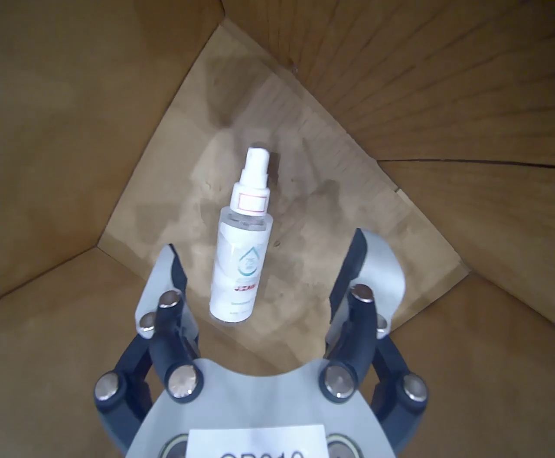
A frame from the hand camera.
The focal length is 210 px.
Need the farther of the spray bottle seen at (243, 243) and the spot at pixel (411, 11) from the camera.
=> the spray bottle seen at (243, 243)
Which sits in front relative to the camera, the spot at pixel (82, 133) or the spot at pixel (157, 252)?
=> the spot at pixel (82, 133)
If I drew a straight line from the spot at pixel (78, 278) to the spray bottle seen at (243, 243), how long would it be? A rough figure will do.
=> 148 mm
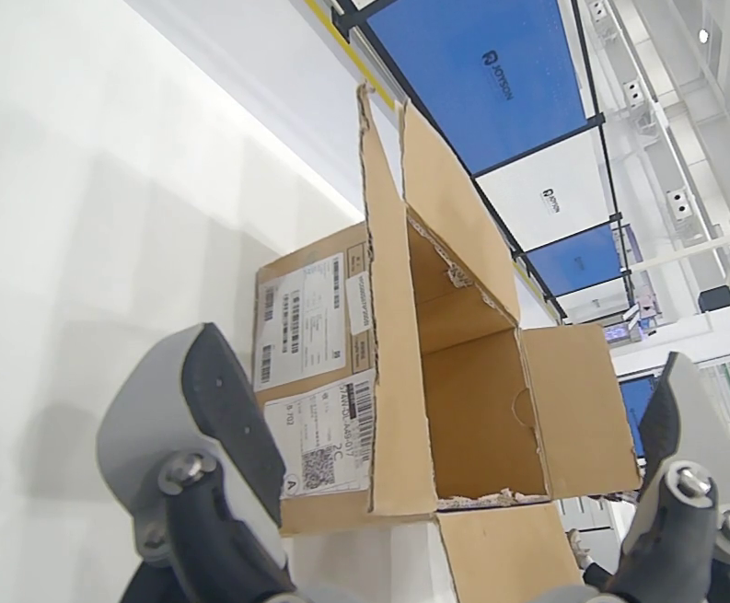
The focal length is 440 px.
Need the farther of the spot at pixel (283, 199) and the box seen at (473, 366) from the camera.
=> the box seen at (473, 366)
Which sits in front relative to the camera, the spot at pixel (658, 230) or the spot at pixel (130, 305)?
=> the spot at pixel (130, 305)
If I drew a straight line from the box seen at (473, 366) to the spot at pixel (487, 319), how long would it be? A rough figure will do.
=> 82 mm
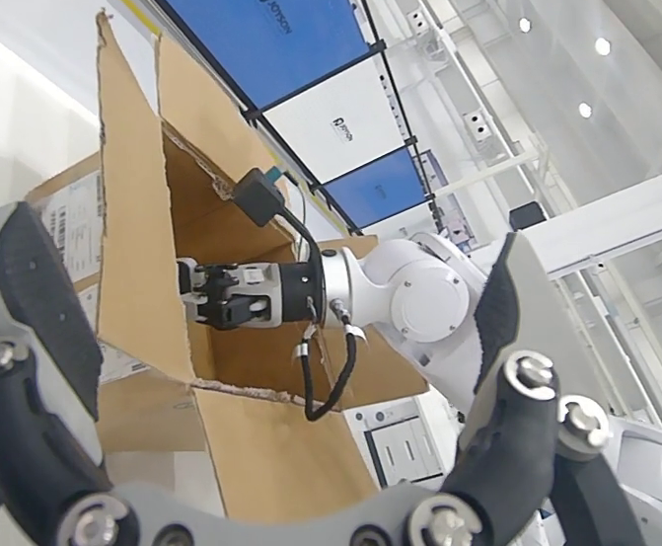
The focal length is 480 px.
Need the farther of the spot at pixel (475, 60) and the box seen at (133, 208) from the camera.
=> the spot at pixel (475, 60)
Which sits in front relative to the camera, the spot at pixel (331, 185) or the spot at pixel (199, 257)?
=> the spot at pixel (199, 257)
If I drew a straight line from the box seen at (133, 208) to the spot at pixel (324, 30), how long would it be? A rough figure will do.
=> 2914 mm
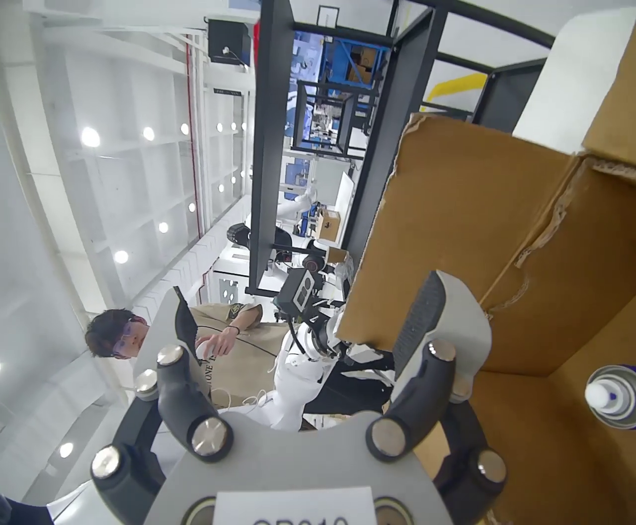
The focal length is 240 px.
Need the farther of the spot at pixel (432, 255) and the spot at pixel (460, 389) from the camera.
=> the spot at pixel (432, 255)
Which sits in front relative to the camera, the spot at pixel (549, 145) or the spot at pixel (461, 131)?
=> the spot at pixel (461, 131)
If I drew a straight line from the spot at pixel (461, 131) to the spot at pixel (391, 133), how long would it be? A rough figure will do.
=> 492 mm
